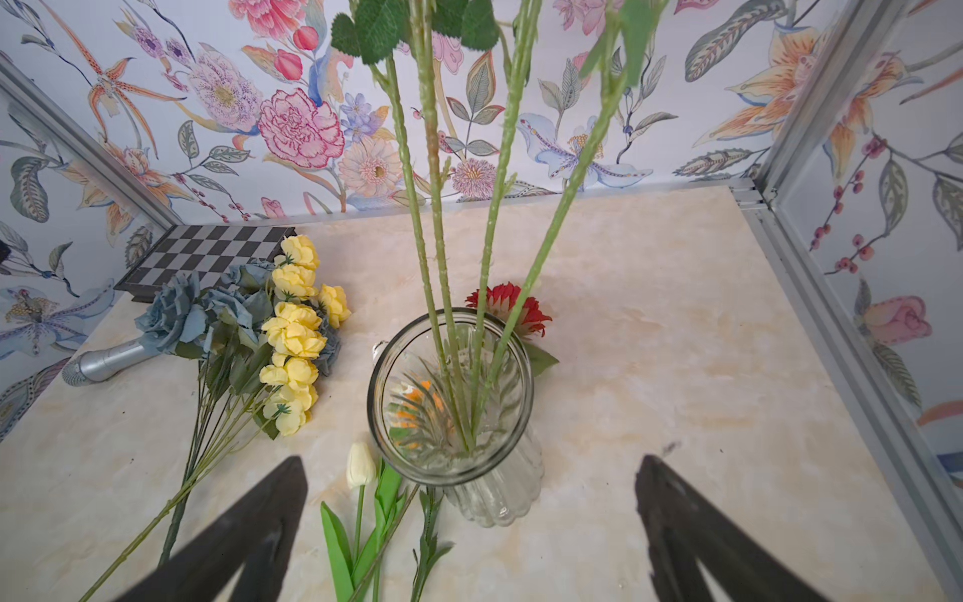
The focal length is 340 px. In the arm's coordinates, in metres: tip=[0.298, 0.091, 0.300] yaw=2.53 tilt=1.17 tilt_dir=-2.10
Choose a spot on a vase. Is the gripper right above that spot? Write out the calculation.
Vase: pixel (486, 469)
Spot straight below the gripper: (532, 559)
Error right in the image ≈ -0.008 m
Error up in the image ≈ 0.021 m
Image right, in the arm's axes = (cos(yaw), sin(yaw)) = (cos(2.53), sin(2.53)) = (-0.819, 0.574)
Image up, in the arm's axes = (-sin(yaw), cos(yaw)) = (-0.574, -0.819)
Move = error right * image right + error up * image up = -0.008 * (-0.819, 0.574) + 0.021 * (-0.574, -0.819) = (-0.006, -0.022) m
New position = tip + move = (0.298, 0.091) + (-0.006, -0.022) = (0.292, 0.069) m
Distance to move = sqrt((-0.006)^2 + (-0.022)^2) = 0.023 m
Lined up (within 0.02 m)? 0.023 >= 0.02, so no
